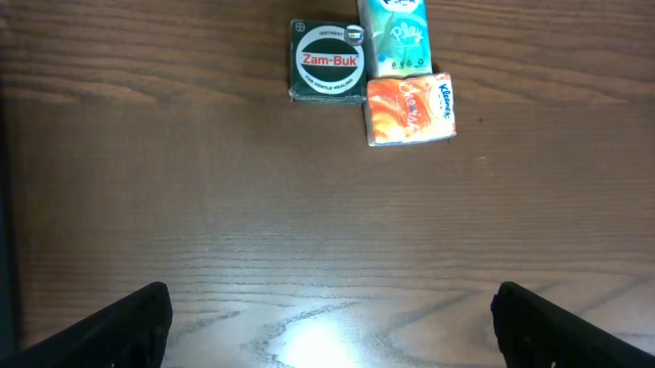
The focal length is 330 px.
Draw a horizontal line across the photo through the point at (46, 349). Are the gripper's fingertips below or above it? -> The gripper's fingertips appear above the point at (46, 349) in the photo.
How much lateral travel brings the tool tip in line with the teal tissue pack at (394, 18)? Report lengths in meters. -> I'd say 0.052 meters to the right.
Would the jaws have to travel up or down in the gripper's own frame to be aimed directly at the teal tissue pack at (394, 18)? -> Shift up.
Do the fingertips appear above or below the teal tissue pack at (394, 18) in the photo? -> In the photo, the fingertips are below the teal tissue pack at (394, 18).
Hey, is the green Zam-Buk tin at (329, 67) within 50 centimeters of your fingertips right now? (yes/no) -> Yes.
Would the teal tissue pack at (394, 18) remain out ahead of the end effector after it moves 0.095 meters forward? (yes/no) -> Yes.
